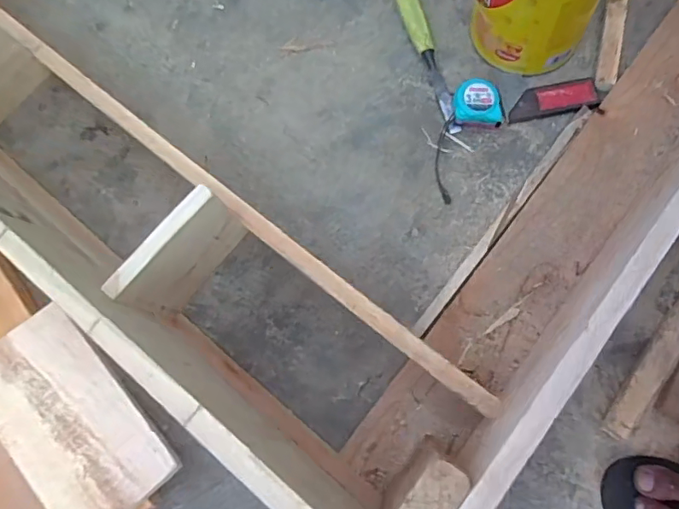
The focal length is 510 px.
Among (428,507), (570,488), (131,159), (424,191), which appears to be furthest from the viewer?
(131,159)

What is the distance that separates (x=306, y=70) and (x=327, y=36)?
0.06 metres

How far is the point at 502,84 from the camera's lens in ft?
2.18

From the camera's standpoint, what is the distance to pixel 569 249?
0.57 m

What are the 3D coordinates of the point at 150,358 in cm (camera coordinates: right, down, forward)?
(-13.5, 7.5, 39.1)

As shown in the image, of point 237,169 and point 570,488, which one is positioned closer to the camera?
point 570,488

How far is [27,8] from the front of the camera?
0.79m

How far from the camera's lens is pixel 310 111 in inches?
27.33

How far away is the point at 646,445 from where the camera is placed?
20.83 inches

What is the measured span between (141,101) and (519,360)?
0.59m

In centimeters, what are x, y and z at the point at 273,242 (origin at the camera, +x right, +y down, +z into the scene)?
(-6.4, -1.3, 52.6)

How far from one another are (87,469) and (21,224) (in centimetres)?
26.4

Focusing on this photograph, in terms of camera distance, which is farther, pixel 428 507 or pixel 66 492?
pixel 66 492

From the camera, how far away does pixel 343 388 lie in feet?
1.97

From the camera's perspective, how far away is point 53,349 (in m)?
0.60

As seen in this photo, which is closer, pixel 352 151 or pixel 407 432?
pixel 407 432

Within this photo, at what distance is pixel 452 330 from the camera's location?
1.864 ft

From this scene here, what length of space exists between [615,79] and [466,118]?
0.20 metres

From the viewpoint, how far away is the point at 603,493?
526mm

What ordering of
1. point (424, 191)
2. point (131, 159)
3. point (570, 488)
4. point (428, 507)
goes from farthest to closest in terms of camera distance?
1. point (131, 159)
2. point (424, 191)
3. point (570, 488)
4. point (428, 507)

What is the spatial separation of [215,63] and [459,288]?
1.516ft

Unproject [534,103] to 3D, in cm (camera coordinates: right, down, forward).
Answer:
(25.4, -19.6, 63.8)

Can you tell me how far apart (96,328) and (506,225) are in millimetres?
436
